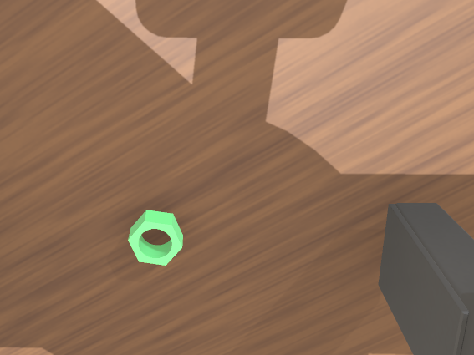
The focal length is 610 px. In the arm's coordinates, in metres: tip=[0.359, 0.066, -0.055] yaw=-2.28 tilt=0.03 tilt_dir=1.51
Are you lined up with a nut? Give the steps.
Nut: at (151, 250)
Spot straight below the gripper: (144, 226)
Offset right in the image ≈ 0.002 m
Offset up in the image ≈ -0.004 m
Image right, in the arm's axes = (cos(yaw), sin(yaw)) = (cos(-2.28), sin(-2.28)) = (-0.651, -0.759)
Image up, in the arm's axes = (-sin(yaw), cos(yaw)) = (0.759, -0.651)
Move = offset right * image right + offset up * image up = 0.002 * (-0.651, -0.759) + (-0.004) * (0.759, -0.651) = (-0.004, 0.001) m
New position = tip + move = (0.359, 0.066) + (-0.004, 0.001) = (0.355, 0.067) m
Length of the move = sqrt((-0.004)^2 + 0.001^2) = 0.004 m
Lined up (within 0.02 m)? 0.004 < 0.02, so yes
